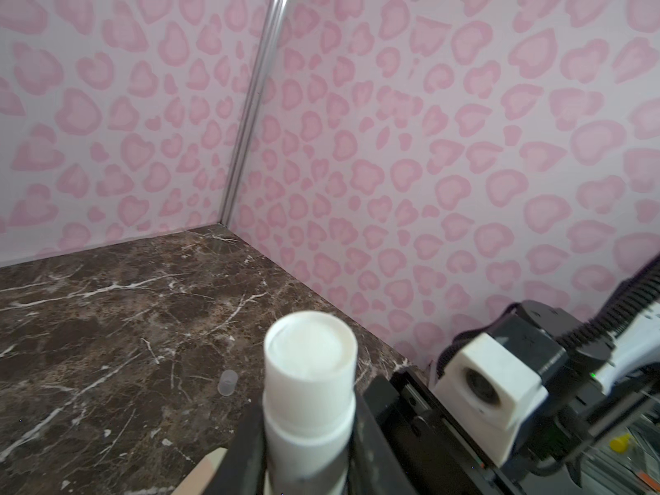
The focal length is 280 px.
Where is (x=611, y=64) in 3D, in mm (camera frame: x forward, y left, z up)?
(523, -481, 295)

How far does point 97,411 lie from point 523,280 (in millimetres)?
775

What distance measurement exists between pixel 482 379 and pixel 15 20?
654 millimetres

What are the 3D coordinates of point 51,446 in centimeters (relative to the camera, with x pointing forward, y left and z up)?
(27.5, 30.3, -20.3)

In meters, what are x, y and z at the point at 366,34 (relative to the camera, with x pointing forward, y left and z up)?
(0.651, -0.081, 0.462)

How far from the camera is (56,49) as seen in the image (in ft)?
1.278

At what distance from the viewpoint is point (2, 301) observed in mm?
369

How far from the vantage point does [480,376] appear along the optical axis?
5.95 inches

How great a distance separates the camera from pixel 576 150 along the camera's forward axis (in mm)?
559

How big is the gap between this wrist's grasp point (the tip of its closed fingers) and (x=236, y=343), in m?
0.451

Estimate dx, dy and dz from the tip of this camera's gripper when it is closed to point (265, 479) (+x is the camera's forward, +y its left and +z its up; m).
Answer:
(-0.018, 0.009, -0.009)

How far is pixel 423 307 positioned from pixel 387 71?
53.4 centimetres

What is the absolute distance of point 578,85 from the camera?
54.3 centimetres

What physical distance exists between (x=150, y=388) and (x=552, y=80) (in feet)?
2.745

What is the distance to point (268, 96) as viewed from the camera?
0.769m

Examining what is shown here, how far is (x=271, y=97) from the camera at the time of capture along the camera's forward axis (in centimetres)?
76.6

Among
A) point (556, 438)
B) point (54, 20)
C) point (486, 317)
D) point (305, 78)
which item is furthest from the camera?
point (305, 78)

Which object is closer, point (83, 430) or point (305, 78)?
point (83, 430)

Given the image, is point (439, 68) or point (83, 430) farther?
point (439, 68)

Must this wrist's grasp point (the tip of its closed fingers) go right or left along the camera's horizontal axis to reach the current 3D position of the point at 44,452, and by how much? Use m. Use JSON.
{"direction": "left", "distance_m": 0.295}

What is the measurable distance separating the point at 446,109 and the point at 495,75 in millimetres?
97

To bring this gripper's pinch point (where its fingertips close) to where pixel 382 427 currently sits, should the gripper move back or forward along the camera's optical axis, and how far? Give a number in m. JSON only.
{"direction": "forward", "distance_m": 0.118}

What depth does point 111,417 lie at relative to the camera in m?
0.320

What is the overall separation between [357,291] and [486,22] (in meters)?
0.612

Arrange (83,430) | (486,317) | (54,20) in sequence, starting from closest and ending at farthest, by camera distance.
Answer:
1. (83,430)
2. (54,20)
3. (486,317)

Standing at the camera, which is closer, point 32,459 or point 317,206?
point 32,459

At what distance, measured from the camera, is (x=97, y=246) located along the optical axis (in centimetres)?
56.1
